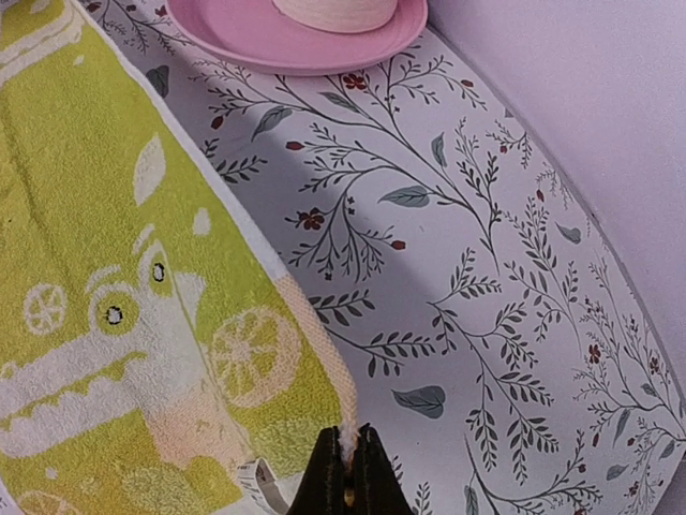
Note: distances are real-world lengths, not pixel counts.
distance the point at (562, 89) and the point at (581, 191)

Around 8.4cm.

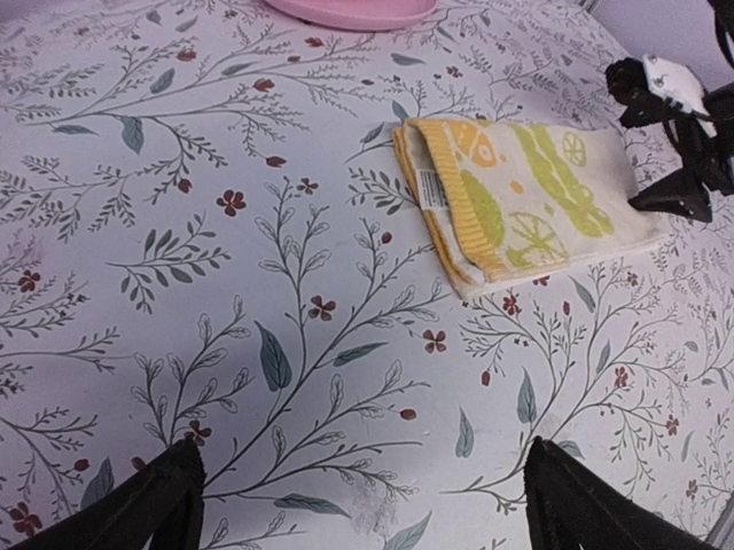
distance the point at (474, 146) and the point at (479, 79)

Around 11.1cm.

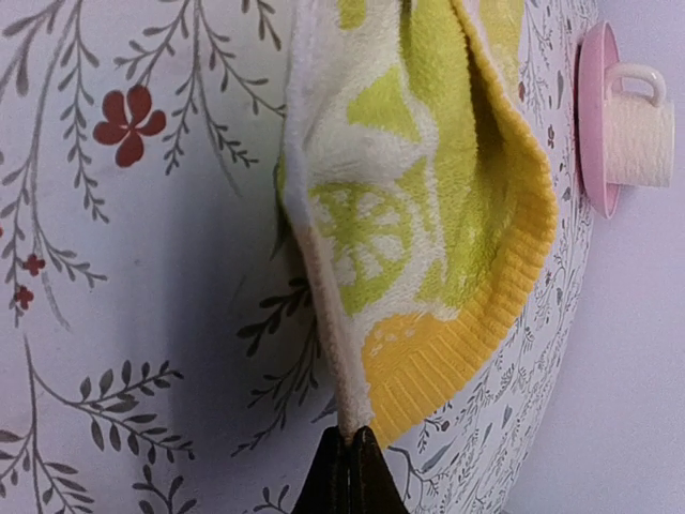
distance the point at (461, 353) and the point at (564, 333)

Around 32.3cm.

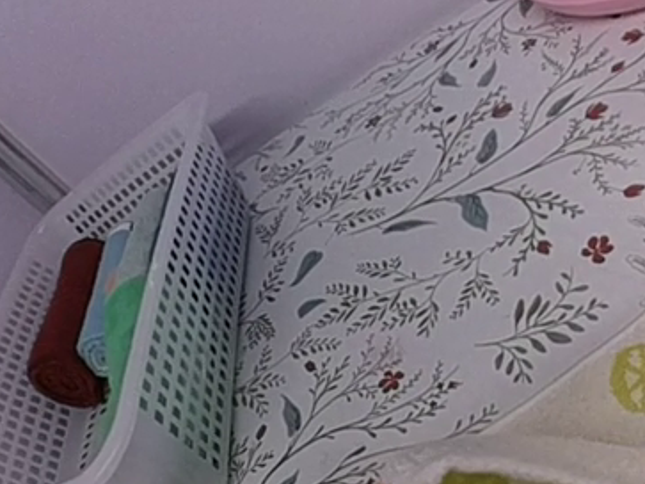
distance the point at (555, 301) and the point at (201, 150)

Around 28.2cm.

